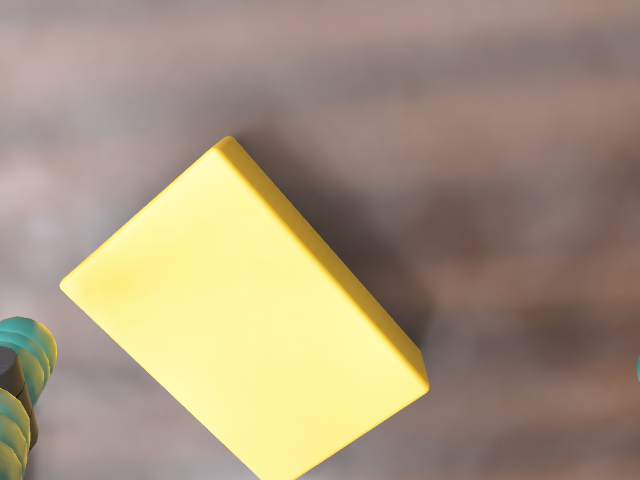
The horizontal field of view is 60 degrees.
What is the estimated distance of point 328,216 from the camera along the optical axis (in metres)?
0.165

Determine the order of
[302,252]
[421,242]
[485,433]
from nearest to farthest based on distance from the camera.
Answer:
[302,252], [421,242], [485,433]

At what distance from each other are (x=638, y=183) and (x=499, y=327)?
0.057 meters

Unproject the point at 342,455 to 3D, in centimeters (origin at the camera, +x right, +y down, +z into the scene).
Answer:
(0.8, 7.4, 19.2)

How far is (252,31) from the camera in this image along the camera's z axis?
0.149 metres

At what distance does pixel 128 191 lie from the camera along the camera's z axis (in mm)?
164

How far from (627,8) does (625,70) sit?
1.5cm

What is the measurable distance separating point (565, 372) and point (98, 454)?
160 mm

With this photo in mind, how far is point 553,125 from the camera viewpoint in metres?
0.154

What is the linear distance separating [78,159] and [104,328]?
4.9 centimetres

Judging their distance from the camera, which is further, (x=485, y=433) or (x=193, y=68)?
(x=485, y=433)

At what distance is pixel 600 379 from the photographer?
179 millimetres

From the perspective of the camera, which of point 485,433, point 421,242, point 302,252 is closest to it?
point 302,252

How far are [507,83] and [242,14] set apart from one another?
73 millimetres

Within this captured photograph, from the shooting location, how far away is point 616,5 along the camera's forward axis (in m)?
0.143

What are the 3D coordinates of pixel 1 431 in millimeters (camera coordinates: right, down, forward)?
(-52, 31, 92)

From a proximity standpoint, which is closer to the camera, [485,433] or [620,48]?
[620,48]

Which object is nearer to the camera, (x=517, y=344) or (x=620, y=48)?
(x=620, y=48)

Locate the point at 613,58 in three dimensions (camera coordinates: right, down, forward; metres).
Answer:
(0.077, -0.048, 0.148)

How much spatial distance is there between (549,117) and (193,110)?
98mm

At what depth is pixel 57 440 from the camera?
7.67 inches

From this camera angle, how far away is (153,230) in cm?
14.5

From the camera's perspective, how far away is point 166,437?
0.632 feet
